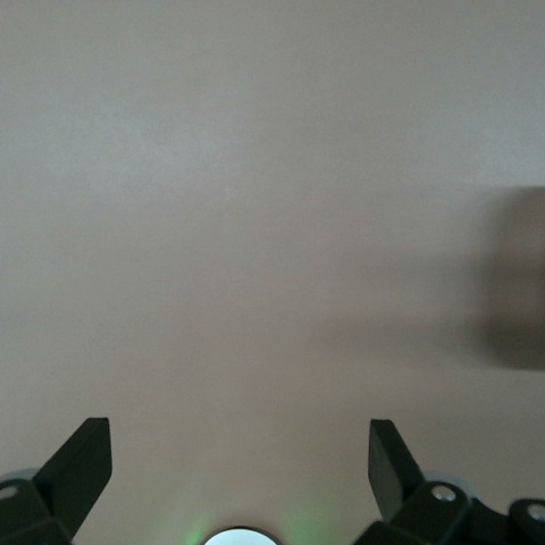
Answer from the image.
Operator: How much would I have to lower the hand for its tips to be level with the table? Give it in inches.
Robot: 18.2 inches
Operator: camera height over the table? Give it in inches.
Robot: 24.1 inches
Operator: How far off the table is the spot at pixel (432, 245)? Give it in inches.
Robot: 0.0 inches
